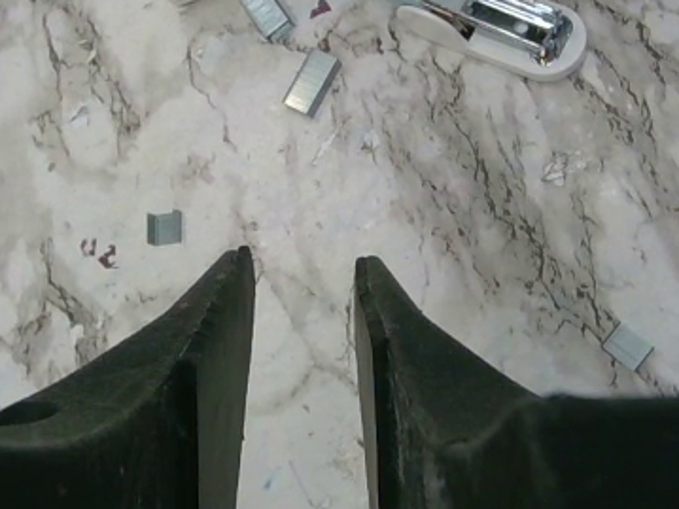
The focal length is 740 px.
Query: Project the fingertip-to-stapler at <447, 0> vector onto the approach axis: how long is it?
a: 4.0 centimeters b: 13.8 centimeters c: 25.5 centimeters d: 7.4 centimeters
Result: b
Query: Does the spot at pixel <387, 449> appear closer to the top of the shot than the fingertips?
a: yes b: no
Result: b
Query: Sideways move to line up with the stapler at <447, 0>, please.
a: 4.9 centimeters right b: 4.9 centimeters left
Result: a
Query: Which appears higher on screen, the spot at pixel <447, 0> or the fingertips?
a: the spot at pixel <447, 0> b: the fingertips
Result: a
